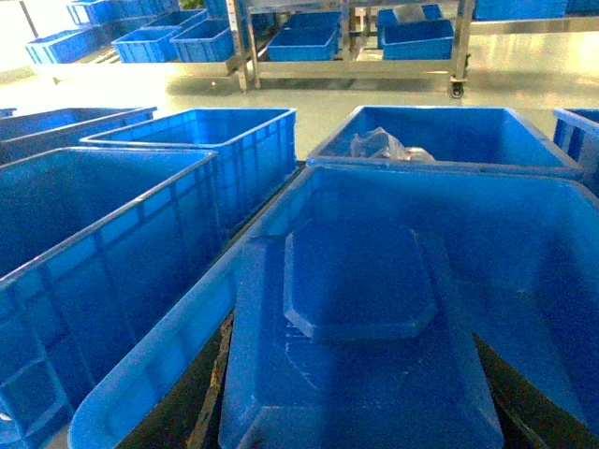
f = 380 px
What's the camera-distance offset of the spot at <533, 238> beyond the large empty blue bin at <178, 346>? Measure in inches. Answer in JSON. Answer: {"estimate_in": 8.8}
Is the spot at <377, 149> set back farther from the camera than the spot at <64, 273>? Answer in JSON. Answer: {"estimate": true}
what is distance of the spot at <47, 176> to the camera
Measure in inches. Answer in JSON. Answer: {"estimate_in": 24.9}
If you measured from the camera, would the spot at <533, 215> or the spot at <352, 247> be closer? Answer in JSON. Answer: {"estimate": "spot at <352, 247>"}
